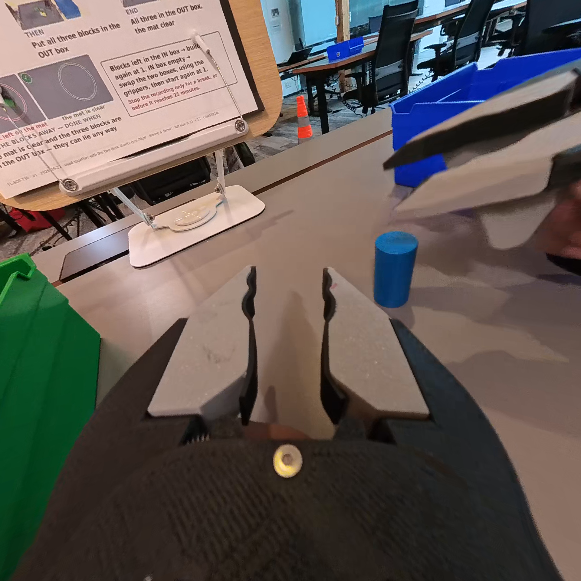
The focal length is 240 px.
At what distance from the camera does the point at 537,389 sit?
0.493 ft

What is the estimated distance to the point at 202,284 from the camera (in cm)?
29.6

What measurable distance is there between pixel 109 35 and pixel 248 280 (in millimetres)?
308

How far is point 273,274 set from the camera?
0.282 meters

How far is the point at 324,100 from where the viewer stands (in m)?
2.601

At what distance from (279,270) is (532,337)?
22.3 cm

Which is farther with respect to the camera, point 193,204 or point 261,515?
point 193,204

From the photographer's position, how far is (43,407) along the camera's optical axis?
0.502 ft

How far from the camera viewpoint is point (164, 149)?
0.265 m

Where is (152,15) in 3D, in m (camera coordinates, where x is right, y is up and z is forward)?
(-0.137, 0.272, 0.241)

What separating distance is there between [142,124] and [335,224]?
24.7 cm

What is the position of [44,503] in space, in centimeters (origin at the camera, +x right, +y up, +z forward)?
(-12.8, -11.1, 12.7)

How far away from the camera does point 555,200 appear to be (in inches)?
4.84

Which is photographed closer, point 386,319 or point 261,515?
point 261,515

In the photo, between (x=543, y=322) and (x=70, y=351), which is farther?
(x=70, y=351)

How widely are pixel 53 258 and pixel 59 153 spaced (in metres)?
0.292

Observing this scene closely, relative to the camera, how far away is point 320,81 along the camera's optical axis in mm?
2495

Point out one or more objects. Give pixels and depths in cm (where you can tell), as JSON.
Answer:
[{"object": "document stand", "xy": [195, 220], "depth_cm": 40.4}, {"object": "blue bin", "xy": [440, 116]}, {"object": "printed sheet", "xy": [126, 78], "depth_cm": 24.8}]
